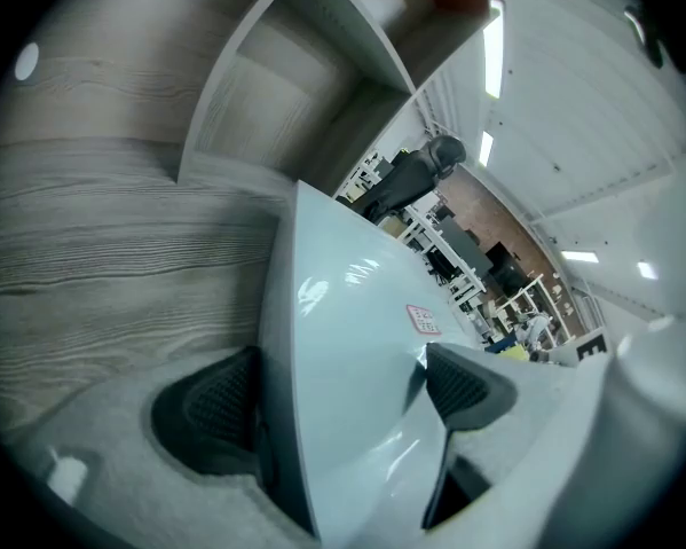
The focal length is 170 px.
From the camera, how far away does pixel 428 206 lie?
77.29 inches

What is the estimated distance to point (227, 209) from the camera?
7.10 inches

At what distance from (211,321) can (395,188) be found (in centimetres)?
96.3

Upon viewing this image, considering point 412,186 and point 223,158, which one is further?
point 412,186

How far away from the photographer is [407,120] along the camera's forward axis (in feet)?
10.23

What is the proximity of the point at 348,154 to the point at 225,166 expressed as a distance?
223mm

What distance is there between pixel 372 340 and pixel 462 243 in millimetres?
2234

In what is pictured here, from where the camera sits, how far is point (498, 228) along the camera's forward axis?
333.7cm

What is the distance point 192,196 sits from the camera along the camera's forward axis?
155 millimetres

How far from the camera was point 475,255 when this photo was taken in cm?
173.1

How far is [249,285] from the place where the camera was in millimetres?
146

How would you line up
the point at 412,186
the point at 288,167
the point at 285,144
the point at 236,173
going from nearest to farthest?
the point at 236,173, the point at 285,144, the point at 288,167, the point at 412,186

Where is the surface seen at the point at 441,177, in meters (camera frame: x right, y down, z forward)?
(0.540, -0.531, 0.789)

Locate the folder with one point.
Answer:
(347, 375)

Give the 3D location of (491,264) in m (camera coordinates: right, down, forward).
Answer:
(1.729, -0.102, 1.637)

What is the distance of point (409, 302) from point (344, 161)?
0.971ft

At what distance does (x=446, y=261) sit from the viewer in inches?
92.12

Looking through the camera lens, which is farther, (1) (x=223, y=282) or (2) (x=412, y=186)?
(2) (x=412, y=186)
